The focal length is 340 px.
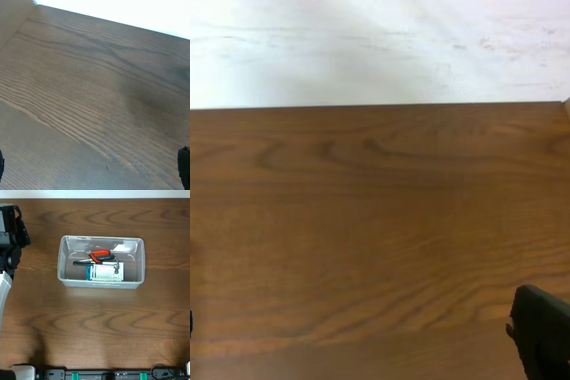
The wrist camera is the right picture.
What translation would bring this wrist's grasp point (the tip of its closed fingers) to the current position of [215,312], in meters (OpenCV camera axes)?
(-0.194, 0.118, 0.310)

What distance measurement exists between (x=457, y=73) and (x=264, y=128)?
12.09 inches

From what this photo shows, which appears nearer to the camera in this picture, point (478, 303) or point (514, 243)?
point (478, 303)

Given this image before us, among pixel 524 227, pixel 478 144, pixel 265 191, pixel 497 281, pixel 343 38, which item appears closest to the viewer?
pixel 343 38

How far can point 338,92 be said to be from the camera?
0.52m

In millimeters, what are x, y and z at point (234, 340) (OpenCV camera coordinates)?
(-176, 183, 399)

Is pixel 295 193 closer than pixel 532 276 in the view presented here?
Yes

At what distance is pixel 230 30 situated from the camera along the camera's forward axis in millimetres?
377

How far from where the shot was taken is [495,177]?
1.886 feet

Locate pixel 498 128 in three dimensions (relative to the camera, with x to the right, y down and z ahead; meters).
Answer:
(0.203, -0.107, 0.615)

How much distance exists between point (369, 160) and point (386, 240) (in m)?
0.13

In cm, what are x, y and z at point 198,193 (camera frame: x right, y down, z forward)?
(-25.2, 0.5, 45.3)

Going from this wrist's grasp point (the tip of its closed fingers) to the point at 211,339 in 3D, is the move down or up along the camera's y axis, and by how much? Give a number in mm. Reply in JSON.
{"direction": "down", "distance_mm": 146}

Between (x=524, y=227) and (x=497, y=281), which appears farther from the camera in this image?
(x=524, y=227)

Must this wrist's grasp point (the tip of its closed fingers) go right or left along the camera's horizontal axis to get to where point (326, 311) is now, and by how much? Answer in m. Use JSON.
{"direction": "left", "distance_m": 0.059}

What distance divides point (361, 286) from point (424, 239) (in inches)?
4.58

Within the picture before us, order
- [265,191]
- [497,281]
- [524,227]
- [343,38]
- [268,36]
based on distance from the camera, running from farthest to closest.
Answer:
[524,227]
[497,281]
[265,191]
[343,38]
[268,36]

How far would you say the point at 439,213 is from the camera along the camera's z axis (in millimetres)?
527

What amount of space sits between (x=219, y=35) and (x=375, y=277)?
36.1 cm

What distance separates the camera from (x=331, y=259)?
1.520 ft

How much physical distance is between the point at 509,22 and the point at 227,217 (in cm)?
45.2

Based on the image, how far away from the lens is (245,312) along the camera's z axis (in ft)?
1.36

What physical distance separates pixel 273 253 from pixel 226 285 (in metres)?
0.07

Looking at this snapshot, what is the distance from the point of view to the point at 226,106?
0.50m

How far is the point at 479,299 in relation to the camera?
0.49 meters

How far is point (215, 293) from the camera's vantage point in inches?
16.24

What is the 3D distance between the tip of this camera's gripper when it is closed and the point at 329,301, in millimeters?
370
